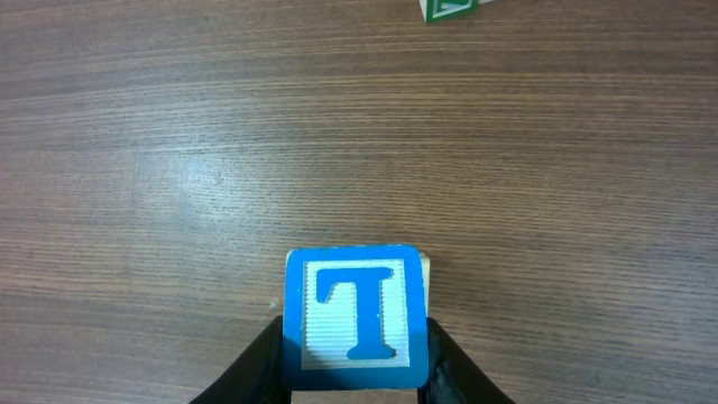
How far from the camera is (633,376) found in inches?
7.35

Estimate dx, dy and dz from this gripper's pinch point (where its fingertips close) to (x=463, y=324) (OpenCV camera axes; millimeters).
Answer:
(61, 34, 107)

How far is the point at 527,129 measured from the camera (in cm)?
20.6

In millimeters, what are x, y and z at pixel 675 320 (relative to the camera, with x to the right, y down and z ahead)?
(166, 61, 186)

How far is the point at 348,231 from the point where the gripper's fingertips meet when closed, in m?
0.124

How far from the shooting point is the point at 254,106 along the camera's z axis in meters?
0.235

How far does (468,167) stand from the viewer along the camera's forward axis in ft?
0.688

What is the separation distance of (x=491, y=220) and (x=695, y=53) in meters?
0.142

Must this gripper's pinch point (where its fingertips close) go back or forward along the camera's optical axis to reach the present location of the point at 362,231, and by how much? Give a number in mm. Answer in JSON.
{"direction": "forward", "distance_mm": 121}

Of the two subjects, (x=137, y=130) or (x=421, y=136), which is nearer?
(x=421, y=136)

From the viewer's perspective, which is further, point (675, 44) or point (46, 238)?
point (46, 238)

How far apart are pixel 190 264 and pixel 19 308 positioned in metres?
0.130

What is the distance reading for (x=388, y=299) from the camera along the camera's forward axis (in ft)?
0.268

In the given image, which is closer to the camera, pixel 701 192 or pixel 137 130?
pixel 701 192

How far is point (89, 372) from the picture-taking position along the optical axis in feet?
0.770

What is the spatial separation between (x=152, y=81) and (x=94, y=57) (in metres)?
0.052

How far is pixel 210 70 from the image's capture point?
9.56 inches

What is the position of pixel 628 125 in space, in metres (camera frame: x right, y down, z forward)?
(0.151, -0.042, 0.198)

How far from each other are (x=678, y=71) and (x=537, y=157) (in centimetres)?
8.7

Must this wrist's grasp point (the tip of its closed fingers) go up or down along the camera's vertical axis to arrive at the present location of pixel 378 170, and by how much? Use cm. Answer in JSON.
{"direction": "up", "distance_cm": 5.3}

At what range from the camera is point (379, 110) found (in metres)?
0.222

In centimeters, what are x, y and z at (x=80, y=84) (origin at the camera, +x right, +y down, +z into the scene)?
(-19.7, -8.4, 25.9)

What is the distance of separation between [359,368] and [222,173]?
0.610 ft

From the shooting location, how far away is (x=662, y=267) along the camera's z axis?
18.9 cm

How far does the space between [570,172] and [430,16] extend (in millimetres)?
120
